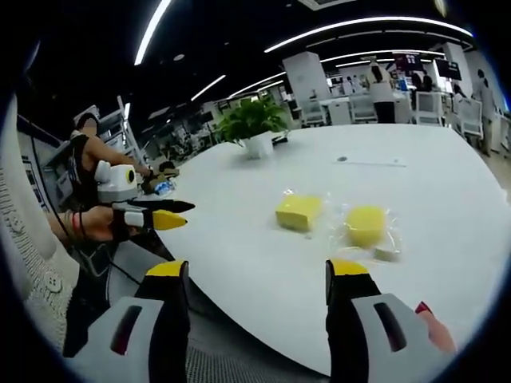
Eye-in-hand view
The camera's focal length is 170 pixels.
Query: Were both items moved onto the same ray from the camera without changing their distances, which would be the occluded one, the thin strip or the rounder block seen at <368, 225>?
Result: The thin strip.
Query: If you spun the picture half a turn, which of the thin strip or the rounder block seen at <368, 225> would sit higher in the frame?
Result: The rounder block.
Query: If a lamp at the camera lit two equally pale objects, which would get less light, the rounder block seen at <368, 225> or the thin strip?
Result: The thin strip.
